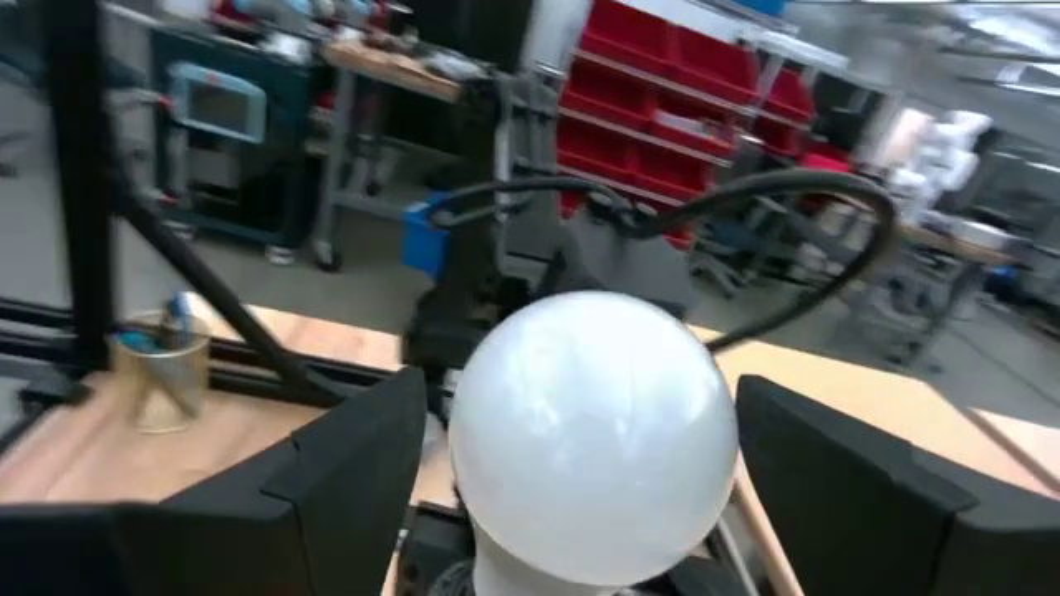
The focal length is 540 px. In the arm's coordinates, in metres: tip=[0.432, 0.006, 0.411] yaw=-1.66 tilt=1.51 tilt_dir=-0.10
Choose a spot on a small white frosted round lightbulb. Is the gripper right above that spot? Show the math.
Small white frosted round lightbulb: pixel (595, 434)
Going straight down, the gripper lands at: (584, 391)
Offset right in the image ≈ 0.000 m
Offset up in the image ≈ -0.015 m
Image right, in the arm's axes = (cos(yaw), sin(yaw)) = (cos(-1.66), sin(-1.66)) = (-0.089, -0.996)
Image up, in the arm's axes = (-sin(yaw), cos(yaw)) = (0.996, -0.089)
Move = offset right × image right + offset up × image up = 0.000 × (-0.089, -0.996) + (-0.015) × (0.996, -0.089) = (-0.015, 0.001) m
New position = tip + move = (0.432, 0.006) + (-0.015, 0.001) = (0.417, 0.007) m
Distance to move = √((-0.015)² + 0.001²) = 0.015 m
Lined up (within 0.02 m)? 0.015 < 0.02, so yes
